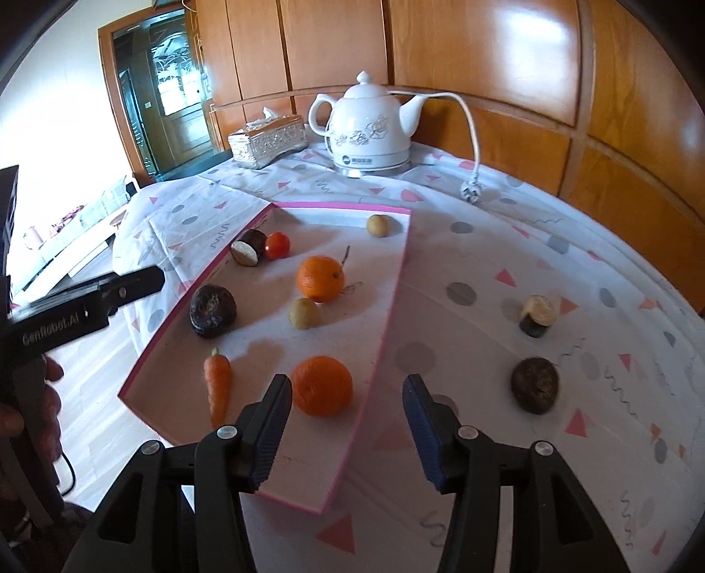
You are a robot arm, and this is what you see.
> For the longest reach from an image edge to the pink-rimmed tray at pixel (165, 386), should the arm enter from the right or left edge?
Right
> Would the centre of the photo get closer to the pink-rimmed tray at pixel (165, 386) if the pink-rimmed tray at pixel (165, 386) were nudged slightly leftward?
No
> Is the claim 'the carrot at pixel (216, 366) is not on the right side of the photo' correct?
Yes
